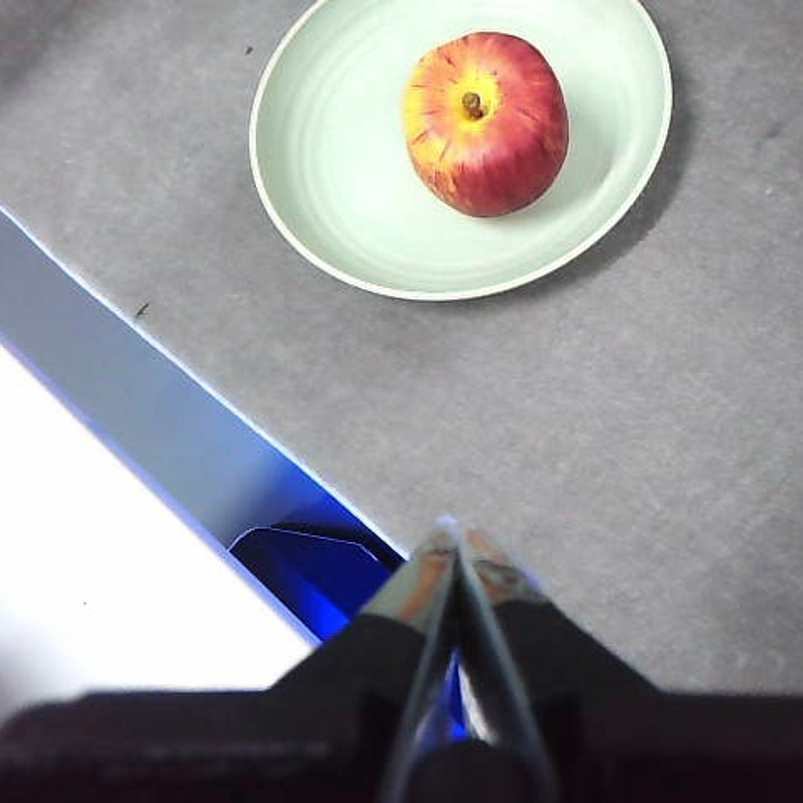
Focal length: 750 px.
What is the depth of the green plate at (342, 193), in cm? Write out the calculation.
Actual span: about 19.1 cm
Edge pixels: (251, 149), (661, 149)
Span in pixels = 661 - 251 = 410 px
Depth = focal length * actual span / span in pixels = 750 * 19.1 / 410 = 34.9 cm
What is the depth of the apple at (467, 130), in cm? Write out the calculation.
Actual span: about 6.6 cm
Edge pixels: (409, 150), (563, 98)
Span in pixels = sqrt((563 - 409)^2 + (150 - 98)^2) = 163 px
Depth = focal length * actual span / span in pixels = 750 * 6.6 / 163 = 30.4 cm
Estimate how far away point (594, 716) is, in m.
0.057
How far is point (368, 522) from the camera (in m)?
0.325
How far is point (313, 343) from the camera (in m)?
0.357
